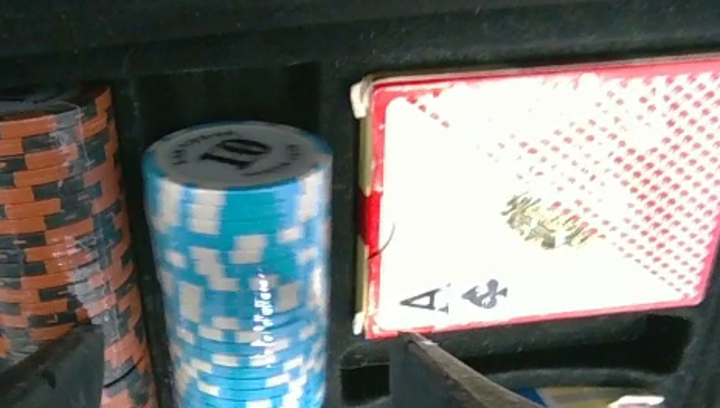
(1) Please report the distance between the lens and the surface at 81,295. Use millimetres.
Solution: 136 millimetres.
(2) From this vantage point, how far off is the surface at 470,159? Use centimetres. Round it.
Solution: 16 centimetres.
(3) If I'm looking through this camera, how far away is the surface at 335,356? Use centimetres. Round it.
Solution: 18 centimetres.
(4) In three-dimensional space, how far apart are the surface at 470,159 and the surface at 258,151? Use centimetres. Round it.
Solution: 5 centimetres.
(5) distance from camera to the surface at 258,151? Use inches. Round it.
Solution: 5 inches.
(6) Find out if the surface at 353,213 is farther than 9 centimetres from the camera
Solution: Yes.
